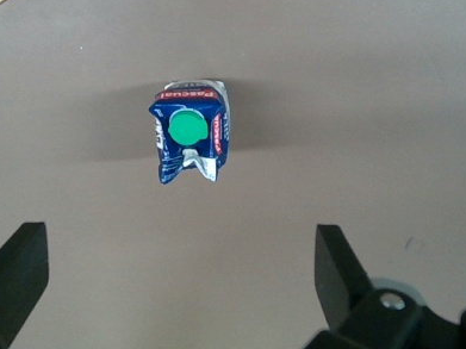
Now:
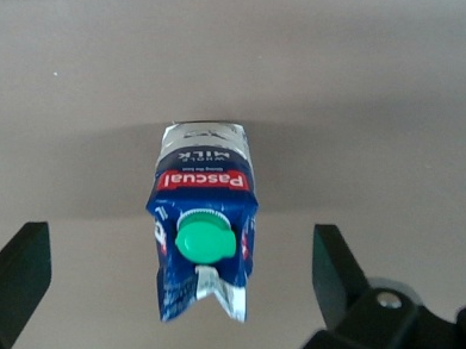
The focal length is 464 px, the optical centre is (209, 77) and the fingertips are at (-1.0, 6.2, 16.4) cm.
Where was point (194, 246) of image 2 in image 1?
[180, 132]
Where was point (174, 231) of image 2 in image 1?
[167, 124]
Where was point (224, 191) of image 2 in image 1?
[200, 99]
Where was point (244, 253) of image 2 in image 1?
[215, 139]
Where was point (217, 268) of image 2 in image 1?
[197, 149]
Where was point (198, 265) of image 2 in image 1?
[184, 147]
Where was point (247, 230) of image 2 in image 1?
[217, 123]
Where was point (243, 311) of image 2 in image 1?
[214, 173]
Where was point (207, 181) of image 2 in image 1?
[189, 95]
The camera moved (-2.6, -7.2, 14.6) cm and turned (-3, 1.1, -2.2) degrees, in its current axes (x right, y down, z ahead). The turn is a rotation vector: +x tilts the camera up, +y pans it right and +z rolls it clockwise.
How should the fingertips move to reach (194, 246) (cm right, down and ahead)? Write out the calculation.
Match in image 1: (180, 132)
Lens distortion: small
With the camera's turn undone = (180, 132) rotated by (3, -1.1, 2.2) degrees = (170, 106)
Parallax in y = 106 − 246 = -140 px
Pixels from centre = 106 − 77 = 29 px
Depth = (focal length × move down − pixels from centre × move ahead) / parallax = (464 × (-7.2) − 29 × 14.6) / (-140) = (-3340.8 − 423.4) / (-140) = -3764.2 / (-140) = 26.9 cm
Right of the camera = (x − centre x) × depth / focal length = (194 − 209) × 26.9 / 464 = -0.9 cm
Down from the camera = (y − centre y) × depth / focal length = (246 − 77) × 26.9 / 464 = 9.8 cm
From the fingertips = (right, down, depth) − fingertips = (-0.9, 9.8, 26.9) − (-1.0, 6.2, 16.4) = (0.1, 3.6, 10.5) cm
If I closed now, would that point be between the fingertips? no
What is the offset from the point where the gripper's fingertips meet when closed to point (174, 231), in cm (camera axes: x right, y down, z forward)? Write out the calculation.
Match in image 1: (167, 124)
Lens distortion: small
With the camera's turn undone = (167, 124) rotated by (3, -1.1, 2.2) degrees = (157, 98)
Parallax in y = 98 − 231 = -133 px
Pixels from centre = 98 − 77 = 21 px
Depth = (focal length × move down − pixels from centre × move ahead) / parallax = (464 × (-7.2) − 21 × 14.6) / (-133) = (-3340.8 − 306.6) / (-133) = -3647.4 / (-133) = 27.4 cm
Right of the camera = (x − centre x) × depth / focal length = (174 − 209) × 27.4 / 464 = -2.1 cm
Down from the camera = (y − centre y) × depth / focal length = (231 − 77) × 27.4 / 464 = 9.1 cm
From the fingertips = (right, down, depth) − fingertips = (-2.1, 9.1, 27.4) − (-1.0, 6.2, 16.4) = (-1.1, 2.9, 11.0) cm
If I closed now, would that point be between the fingertips? no
